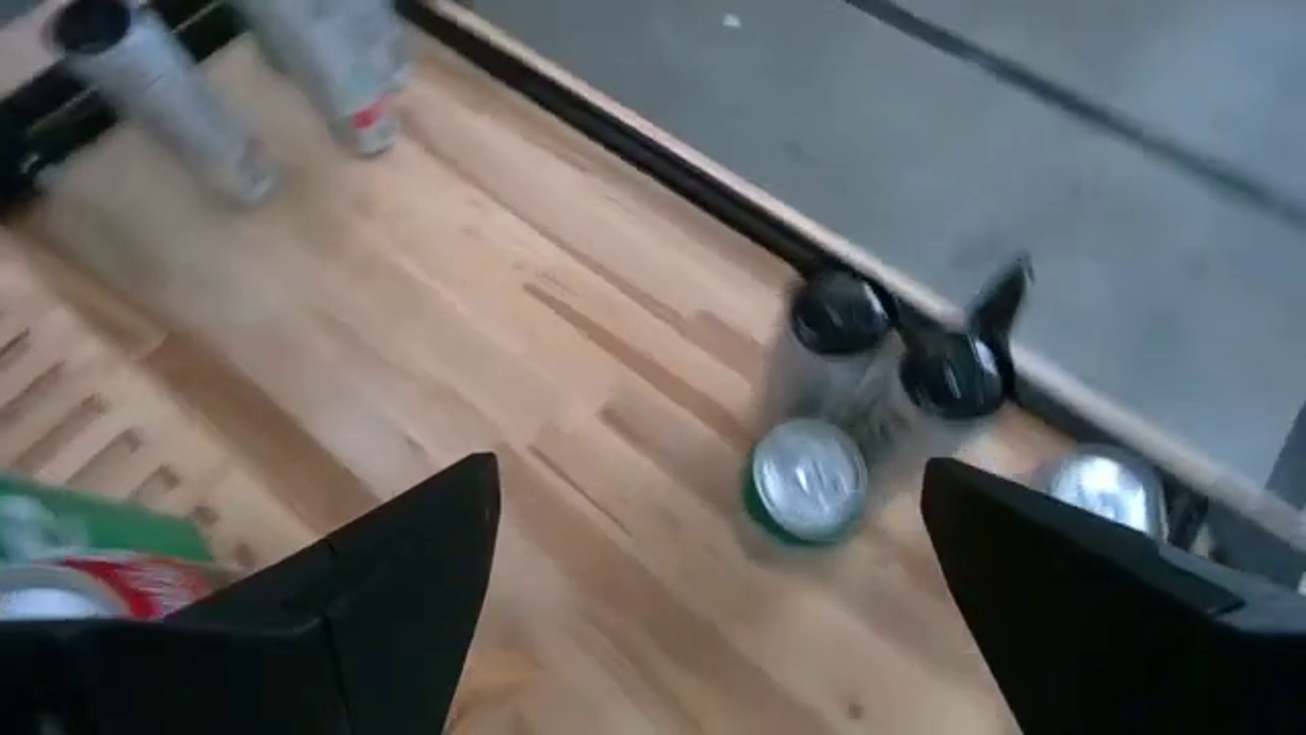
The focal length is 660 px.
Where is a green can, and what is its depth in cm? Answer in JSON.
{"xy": [811, 484], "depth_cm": 31.1}
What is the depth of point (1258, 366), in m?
1.378
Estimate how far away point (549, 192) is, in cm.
53.9
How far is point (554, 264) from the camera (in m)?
0.512
